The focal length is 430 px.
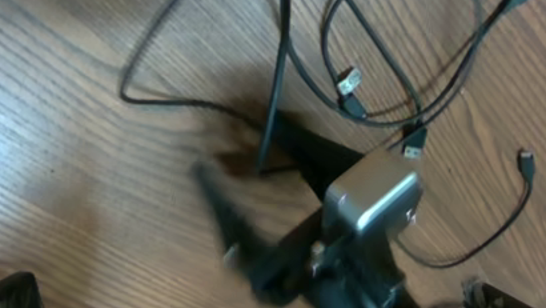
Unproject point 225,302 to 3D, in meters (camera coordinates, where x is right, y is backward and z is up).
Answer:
(-0.044, -0.403, -0.138)

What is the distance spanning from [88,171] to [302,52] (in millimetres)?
169

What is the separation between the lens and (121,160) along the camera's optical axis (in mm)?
298

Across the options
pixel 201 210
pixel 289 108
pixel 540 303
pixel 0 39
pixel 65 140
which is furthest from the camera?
pixel 540 303

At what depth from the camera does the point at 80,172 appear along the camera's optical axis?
29.2 cm

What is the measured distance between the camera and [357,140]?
1.156 ft

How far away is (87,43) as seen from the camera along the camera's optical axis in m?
0.250

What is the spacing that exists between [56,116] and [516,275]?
54.0cm

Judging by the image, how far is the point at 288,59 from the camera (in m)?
0.296

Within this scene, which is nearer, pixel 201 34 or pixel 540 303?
pixel 201 34

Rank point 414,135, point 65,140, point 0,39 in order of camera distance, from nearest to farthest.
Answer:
point 0,39, point 65,140, point 414,135

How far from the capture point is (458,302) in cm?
53.0

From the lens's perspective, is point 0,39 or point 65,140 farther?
point 65,140

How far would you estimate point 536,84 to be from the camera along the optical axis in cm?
38.1

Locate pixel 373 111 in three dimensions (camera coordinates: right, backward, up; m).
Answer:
(0.078, -0.342, 0.034)

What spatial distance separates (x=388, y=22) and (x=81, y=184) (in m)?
0.243

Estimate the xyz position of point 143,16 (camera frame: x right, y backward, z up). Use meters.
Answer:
(-0.078, -0.253, 0.082)

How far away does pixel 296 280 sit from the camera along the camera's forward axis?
0.247m

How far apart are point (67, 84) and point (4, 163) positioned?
69 mm

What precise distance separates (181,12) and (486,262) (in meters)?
0.439

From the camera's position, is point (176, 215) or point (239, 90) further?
point (176, 215)

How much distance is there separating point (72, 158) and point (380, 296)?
0.214m

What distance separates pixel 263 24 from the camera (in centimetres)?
27.8
